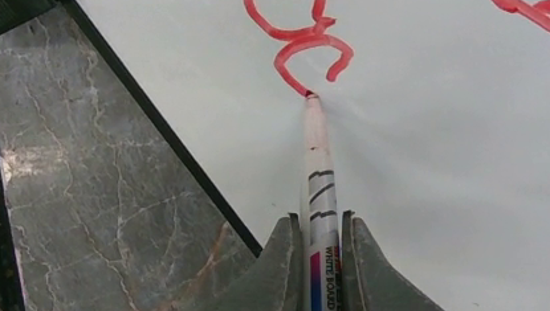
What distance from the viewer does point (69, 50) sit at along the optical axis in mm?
231

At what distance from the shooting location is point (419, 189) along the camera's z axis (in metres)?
0.196

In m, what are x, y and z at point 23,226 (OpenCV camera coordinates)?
(-0.100, 0.029, 0.240)

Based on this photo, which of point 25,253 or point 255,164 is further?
point 25,253

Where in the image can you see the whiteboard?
[514,242]

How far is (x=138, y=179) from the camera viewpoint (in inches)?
9.76

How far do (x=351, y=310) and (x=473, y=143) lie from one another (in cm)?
11.0

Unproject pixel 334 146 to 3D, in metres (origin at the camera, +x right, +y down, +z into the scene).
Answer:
(0.021, -0.003, 0.198)

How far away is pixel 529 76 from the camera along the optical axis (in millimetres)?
159

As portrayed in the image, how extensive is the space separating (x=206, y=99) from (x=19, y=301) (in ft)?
0.393

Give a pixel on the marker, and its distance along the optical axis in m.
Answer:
[317, 163], 0.163 m

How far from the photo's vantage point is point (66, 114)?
0.774ft

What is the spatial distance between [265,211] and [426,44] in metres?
0.096

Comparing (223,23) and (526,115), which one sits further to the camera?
(223,23)

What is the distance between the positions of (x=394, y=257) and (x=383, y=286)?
5.17 inches

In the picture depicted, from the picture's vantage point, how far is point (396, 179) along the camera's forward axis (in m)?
0.197

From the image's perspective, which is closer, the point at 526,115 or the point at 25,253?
the point at 526,115

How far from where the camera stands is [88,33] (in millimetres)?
209

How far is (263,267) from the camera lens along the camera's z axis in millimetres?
102
